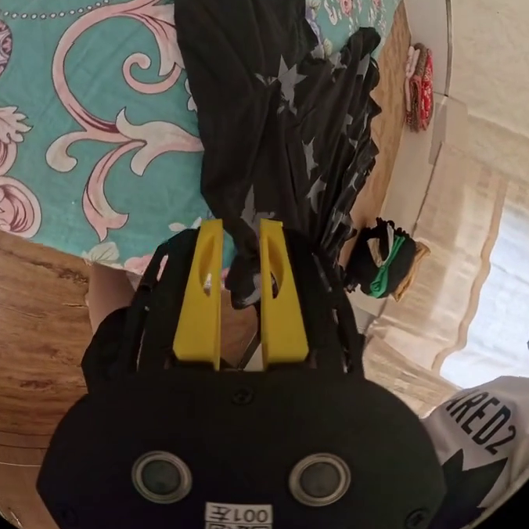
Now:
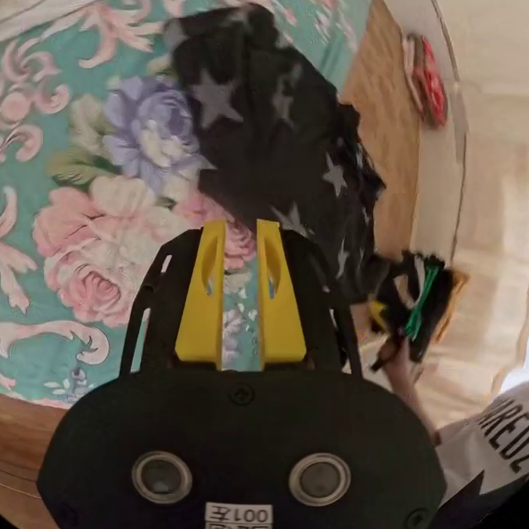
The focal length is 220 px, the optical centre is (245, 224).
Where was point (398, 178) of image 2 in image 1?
[383, 159]
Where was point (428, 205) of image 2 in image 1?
[399, 190]
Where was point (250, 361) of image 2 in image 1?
hidden
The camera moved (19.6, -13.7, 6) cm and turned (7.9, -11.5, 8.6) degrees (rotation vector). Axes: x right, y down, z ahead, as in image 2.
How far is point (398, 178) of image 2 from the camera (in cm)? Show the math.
In image 1: (383, 159)
Lens distortion: too large to triangulate
Depth ≈ 87.3 cm
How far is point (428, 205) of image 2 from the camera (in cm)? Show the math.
In image 1: (399, 190)
Lens distortion: too large to triangulate
Depth ≈ 110.8 cm
